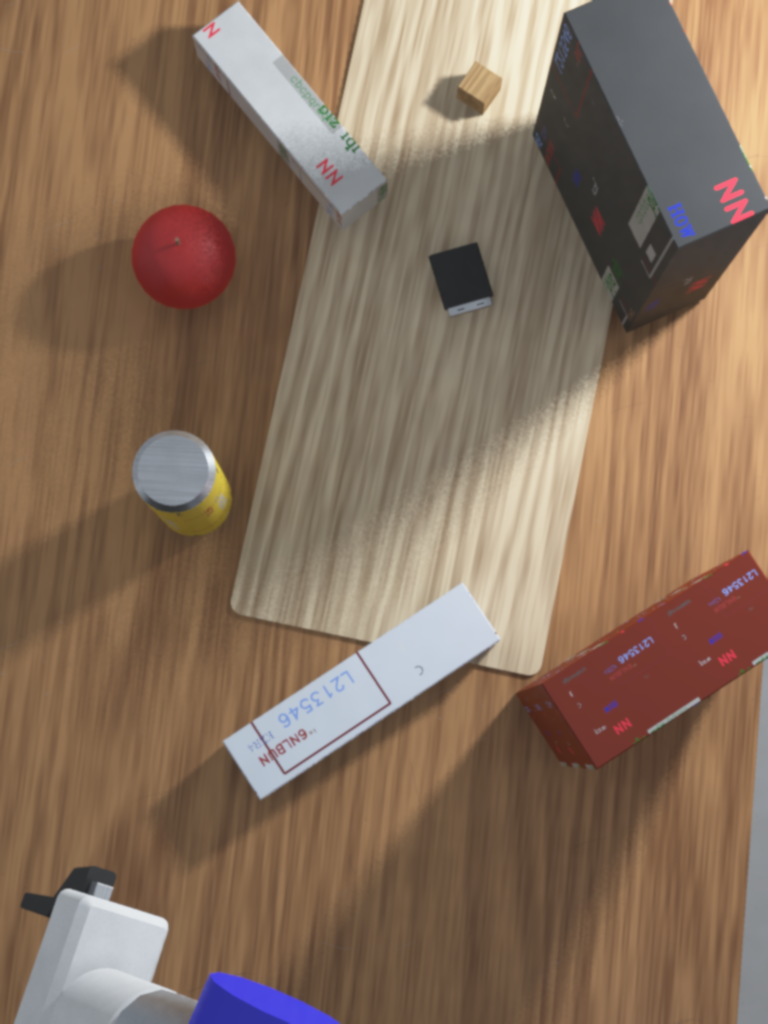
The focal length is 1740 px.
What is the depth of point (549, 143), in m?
1.232
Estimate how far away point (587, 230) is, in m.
1.233
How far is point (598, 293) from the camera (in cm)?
125.6
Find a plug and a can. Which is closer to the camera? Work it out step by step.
Plug: at (462, 279), depth ≈ 124.9 cm
Can: at (182, 482), depth ≈ 110.4 cm
Compare the depths: 110.4 < 124.9
Closer: can
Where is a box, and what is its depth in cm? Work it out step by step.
Pixel: (361, 691)
Edge pixels: (241, 770), (481, 611)
Apparent size = √((481 − 241)² + (770 − 611)²) = 288 px
Physical size ≈ 19.5 cm
Depth = focal length × physical size ÷ apparent size = 1740 × 19.5 ÷ 288 = 117.8 cm
